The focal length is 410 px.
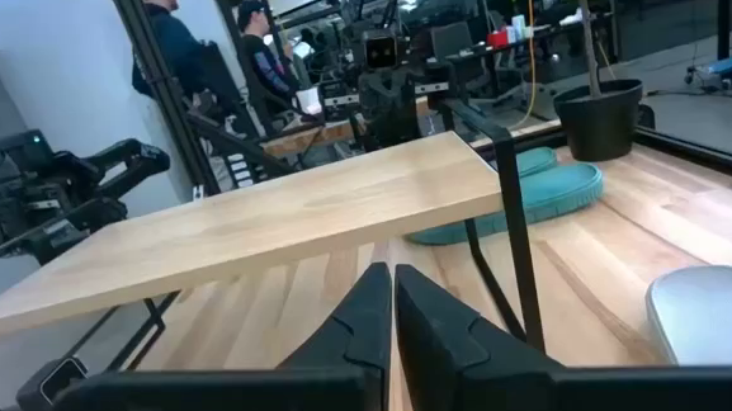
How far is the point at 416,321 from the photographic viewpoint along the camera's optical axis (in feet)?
0.254

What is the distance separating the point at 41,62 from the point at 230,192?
149.71 inches

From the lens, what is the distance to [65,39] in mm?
3164

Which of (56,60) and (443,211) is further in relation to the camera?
(56,60)

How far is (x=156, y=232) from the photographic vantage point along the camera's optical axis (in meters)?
0.379

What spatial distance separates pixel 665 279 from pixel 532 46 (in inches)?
189.37

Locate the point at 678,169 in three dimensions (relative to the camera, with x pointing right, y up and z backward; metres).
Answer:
(0.402, 0.046, -0.533)

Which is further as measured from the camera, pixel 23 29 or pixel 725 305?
pixel 23 29

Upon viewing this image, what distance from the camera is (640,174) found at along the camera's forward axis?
54.8cm

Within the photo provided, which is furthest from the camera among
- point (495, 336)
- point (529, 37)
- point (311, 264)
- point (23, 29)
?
point (529, 37)

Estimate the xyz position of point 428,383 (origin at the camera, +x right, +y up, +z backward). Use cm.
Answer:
(1.1, -3.2, -7.3)

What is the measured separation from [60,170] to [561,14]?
4.825 meters

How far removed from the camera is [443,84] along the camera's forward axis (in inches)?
22.39

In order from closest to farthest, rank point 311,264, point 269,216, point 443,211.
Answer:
point 443,211, point 269,216, point 311,264

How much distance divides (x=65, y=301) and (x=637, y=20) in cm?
570.0

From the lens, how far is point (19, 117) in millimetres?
3281

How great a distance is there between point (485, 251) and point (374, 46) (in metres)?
0.313

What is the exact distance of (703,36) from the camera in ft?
14.386

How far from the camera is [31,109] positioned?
3288mm

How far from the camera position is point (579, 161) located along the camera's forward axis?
64.5 cm

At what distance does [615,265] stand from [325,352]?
0.407 metres

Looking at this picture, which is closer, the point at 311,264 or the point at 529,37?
the point at 311,264

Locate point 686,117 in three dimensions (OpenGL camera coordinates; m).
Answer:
(2.511, 0.689, -3.235)
